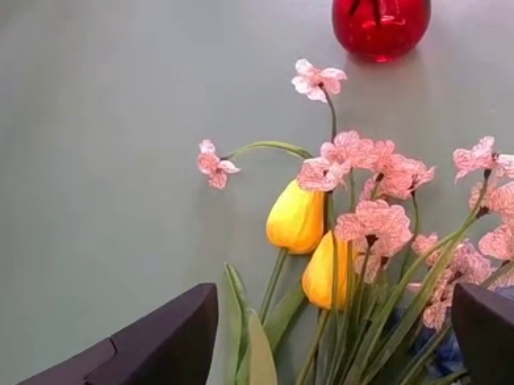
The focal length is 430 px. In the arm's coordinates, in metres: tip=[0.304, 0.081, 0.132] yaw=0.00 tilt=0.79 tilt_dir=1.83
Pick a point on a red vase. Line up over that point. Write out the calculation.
Red vase: pixel (379, 25)
Where the gripper would land: (385, 355)
Error right in the picture ≈ 0.011 m
Error up in the picture ≈ 0.219 m
Picture right, in the arm's axes = (cos(yaw), sin(yaw)) = (cos(0.00), sin(0.00)) = (1.000, 0.000)
Picture up, in the arm's axes = (-sin(yaw), cos(yaw)) = (0.000, 1.000)
Move = error right * picture right + error up * picture up = 0.011 * (1.000, 0.000) + 0.219 * (0.000, 1.000) = (0.011, 0.219) m
Goal = tip + move = (0.304, 0.081) + (0.011, 0.219) = (0.315, 0.300) m
Length of the move = sqrt(0.011^2 + 0.219^2) = 0.219 m
Lined up already (within 0.02 m)? 0.219 >= 0.02, so no
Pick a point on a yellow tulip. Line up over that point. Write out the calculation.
Yellow tulip: pixel (297, 214)
Where the gripper would land: (385, 355)
Error right in the picture ≈ -0.045 m
Error up in the picture ≈ 0.081 m
Picture right, in the arm's axes = (cos(yaw), sin(yaw)) = (cos(0.00), sin(0.00)) = (1.000, 0.000)
Picture up, in the arm's axes = (-sin(yaw), cos(yaw)) = (0.000, 1.000)
Move = error right * picture right + error up * picture up = -0.045 * (1.000, 0.000) + 0.081 * (0.000, 1.000) = (-0.045, 0.081) m
Goal = tip + move = (0.304, 0.081) + (-0.045, 0.081) = (0.259, 0.162) m
Length of the move = sqrt((-0.045)^2 + 0.081^2) = 0.093 m
Lined up already (within 0.02 m)? 0.093 >= 0.02, so no
